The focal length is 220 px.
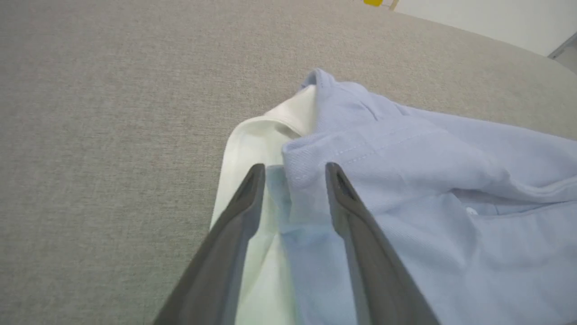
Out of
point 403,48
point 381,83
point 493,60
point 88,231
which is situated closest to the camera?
point 88,231

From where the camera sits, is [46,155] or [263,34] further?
[263,34]

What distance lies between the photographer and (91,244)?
121 millimetres

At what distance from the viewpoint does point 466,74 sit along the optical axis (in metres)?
0.279

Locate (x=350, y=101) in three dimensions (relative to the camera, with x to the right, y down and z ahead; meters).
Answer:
(0.045, -0.037, 0.156)

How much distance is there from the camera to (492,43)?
0.377m

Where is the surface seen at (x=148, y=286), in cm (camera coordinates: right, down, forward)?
(-7.7, 7.4, 11.8)

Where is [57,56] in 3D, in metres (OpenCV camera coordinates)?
(-0.196, -0.083, 0.175)

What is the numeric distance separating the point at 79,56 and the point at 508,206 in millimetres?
389

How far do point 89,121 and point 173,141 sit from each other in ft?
0.203

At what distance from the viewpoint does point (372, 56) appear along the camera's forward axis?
251 mm

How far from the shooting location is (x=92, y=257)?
0.119 meters

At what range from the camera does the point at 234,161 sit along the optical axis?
5.92 inches

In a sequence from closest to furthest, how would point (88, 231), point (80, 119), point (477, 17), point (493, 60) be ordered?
point (88, 231) < point (80, 119) < point (493, 60) < point (477, 17)

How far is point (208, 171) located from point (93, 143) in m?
0.080

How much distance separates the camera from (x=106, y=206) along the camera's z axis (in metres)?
0.130

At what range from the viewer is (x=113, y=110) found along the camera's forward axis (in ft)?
0.521

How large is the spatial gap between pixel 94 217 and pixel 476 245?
259 mm

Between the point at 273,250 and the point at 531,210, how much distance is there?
0.767 ft

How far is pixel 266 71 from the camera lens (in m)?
0.204

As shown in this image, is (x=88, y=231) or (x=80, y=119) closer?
(x=88, y=231)

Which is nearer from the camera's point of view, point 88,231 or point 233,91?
point 88,231

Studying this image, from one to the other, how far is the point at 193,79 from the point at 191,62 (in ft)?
0.069
